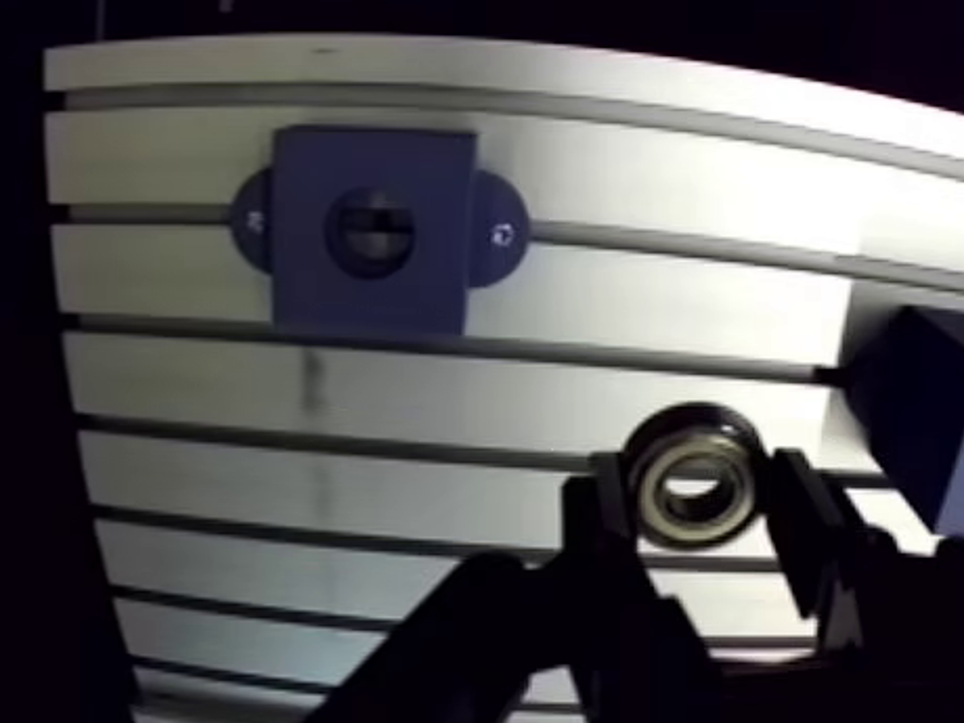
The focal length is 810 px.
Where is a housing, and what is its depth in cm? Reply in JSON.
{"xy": [334, 283], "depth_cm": 29.0}
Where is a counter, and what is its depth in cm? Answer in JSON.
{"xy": [575, 315], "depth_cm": 32.5}
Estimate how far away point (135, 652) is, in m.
0.392
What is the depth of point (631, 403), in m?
0.342
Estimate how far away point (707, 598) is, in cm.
38.6
